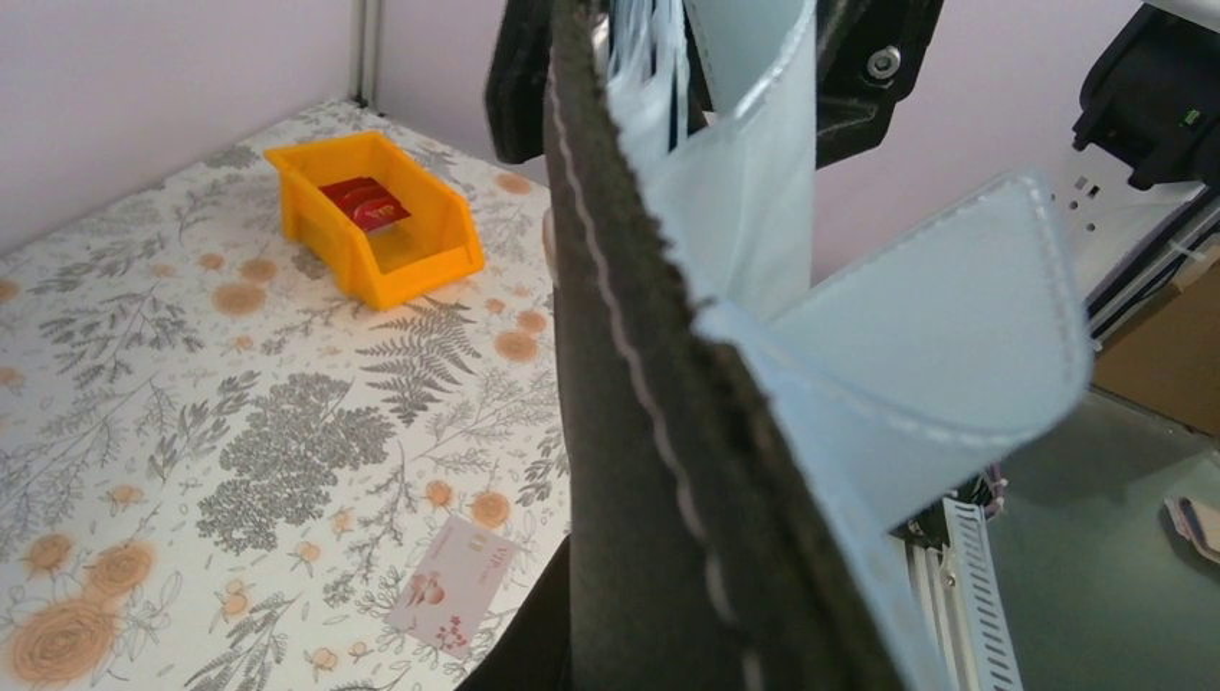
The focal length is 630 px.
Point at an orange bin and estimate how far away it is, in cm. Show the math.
Position in the image: (315, 164)
Edges: (289, 238), (461, 197)
Apparent span = sqrt((461 - 289)**2 + (238 - 197)**2) = 177 px
Physical span ~ 17.1 cm
Depth = focal length * physical span / apparent span = 630 * 17.1 / 177 = 60.9 cm
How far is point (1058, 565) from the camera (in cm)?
59.1
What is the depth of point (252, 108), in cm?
68.6
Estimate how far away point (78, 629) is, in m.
0.33
